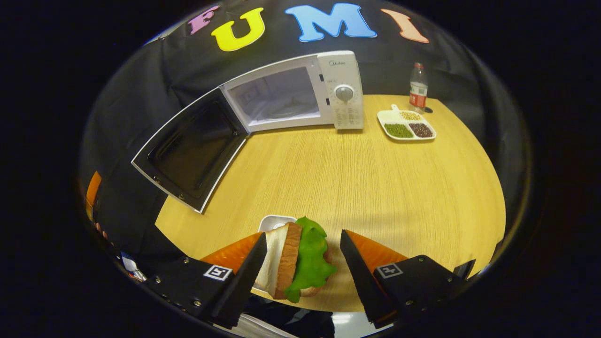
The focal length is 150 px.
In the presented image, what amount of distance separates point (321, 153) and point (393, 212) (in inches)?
8.79

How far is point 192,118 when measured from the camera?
0.287 metres

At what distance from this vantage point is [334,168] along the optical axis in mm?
319

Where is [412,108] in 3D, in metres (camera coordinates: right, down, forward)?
(0.384, -0.250, 0.370)

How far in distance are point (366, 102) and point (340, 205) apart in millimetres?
496

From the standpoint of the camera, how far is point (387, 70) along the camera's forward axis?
43.5 cm

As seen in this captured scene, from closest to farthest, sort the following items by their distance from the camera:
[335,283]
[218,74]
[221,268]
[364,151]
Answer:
[221,268] → [335,283] → [364,151] → [218,74]

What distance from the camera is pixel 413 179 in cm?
24.5

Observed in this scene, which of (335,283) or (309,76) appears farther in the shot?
(309,76)

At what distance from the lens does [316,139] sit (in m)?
0.405

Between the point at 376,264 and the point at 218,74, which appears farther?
the point at 218,74

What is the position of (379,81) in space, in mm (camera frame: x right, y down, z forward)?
(347, -461, 493)

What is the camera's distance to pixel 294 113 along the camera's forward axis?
0.443m

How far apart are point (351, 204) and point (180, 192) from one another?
382mm

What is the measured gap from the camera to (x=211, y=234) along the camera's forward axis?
0.919 ft

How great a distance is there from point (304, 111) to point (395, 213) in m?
0.397

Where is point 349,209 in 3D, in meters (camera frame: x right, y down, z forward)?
(0.084, 0.075, 0.249)

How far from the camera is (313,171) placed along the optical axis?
0.328 m

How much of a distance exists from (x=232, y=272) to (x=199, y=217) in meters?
0.352

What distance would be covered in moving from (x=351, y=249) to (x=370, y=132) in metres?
0.363

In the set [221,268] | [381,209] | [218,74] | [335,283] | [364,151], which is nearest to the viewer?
[221,268]

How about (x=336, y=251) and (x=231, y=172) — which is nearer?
(x=336, y=251)

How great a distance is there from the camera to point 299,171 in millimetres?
340
